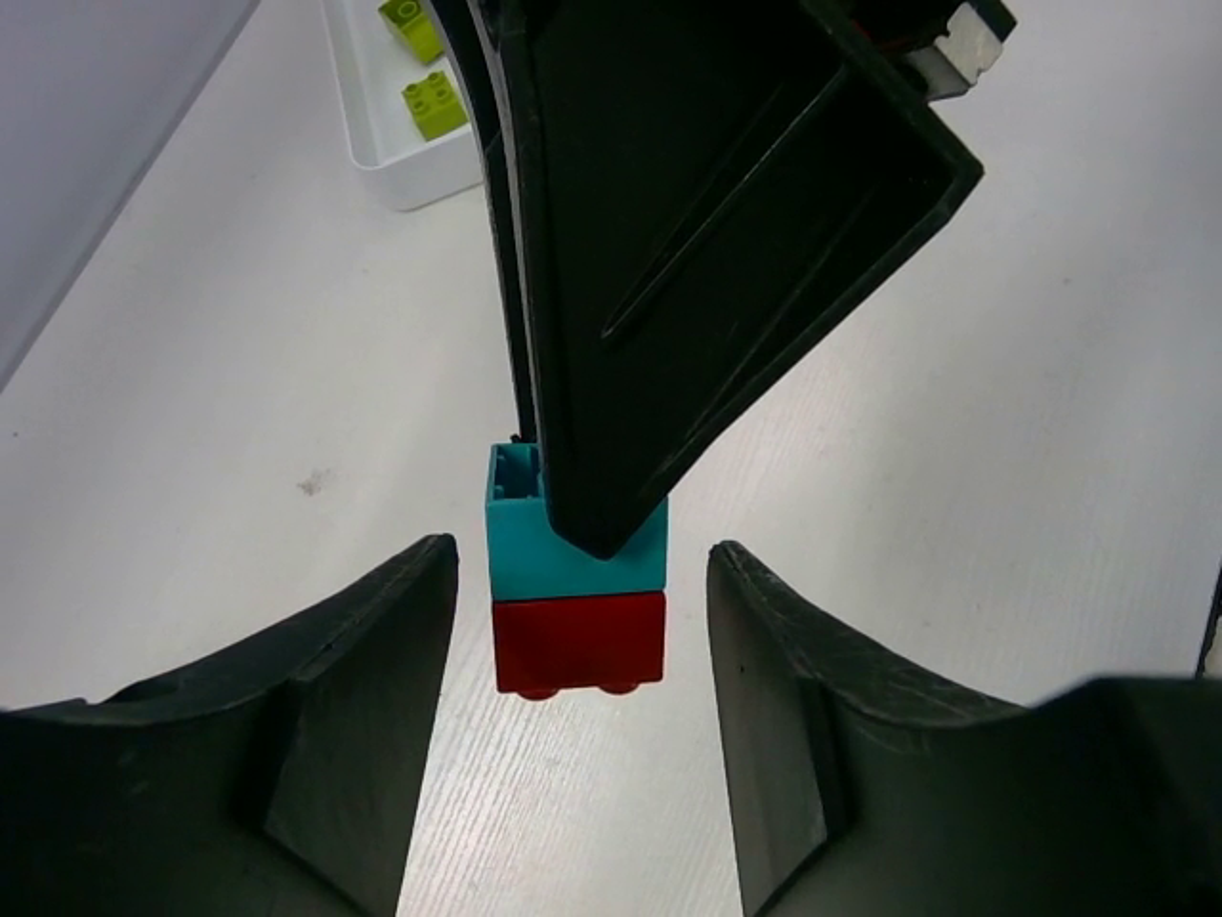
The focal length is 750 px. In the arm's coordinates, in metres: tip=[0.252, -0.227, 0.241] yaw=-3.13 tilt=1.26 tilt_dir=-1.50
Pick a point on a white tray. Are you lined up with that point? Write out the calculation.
White tray: at (409, 170)
Going straight down, the gripper lands at: (575, 555)
Error right in the picture ~ -0.151 m
Error up in the picture ~ 0.291 m
Picture right, in the arm's axes = (cos(yaw), sin(yaw)) = (cos(-3.13), sin(-3.13)) = (-1.000, -0.012)
Picture up, in the arm's axes = (-sin(yaw), cos(yaw)) = (0.012, -1.000)
Move = error right * picture right + error up * picture up = -0.151 * (-1.000, -0.012) + 0.291 * (0.012, -1.000) = (0.154, -0.289) m
Goal = tip + move = (0.252, -0.227) + (0.154, -0.289) = (0.406, -0.516) m
Distance to move = sqrt(0.154**2 + (-0.289)**2) = 0.327 m
Lined up (within 0.02 m)? 0.327 >= 0.02, so no
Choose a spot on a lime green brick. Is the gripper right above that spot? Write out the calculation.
Lime green brick: at (434, 106)
Going straight down, the gripper lands at: (575, 555)
Error right in the picture ~ -0.143 m
Error up in the picture ~ 0.349 m
Picture right, in the arm's axes = (cos(yaw), sin(yaw)) = (cos(-3.13), sin(-3.13)) = (-1.000, -0.012)
Picture up, in the arm's axes = (-sin(yaw), cos(yaw)) = (0.012, -1.000)
Move = error right * picture right + error up * picture up = -0.143 * (-1.000, -0.012) + 0.349 * (0.012, -1.000) = (0.147, -0.347) m
Goal = tip + move = (0.252, -0.227) + (0.147, -0.347) = (0.399, -0.574) m
Distance to move = sqrt(0.147**2 + (-0.347)**2) = 0.377 m
Lined up (within 0.02 m)? 0.377 >= 0.02, so no
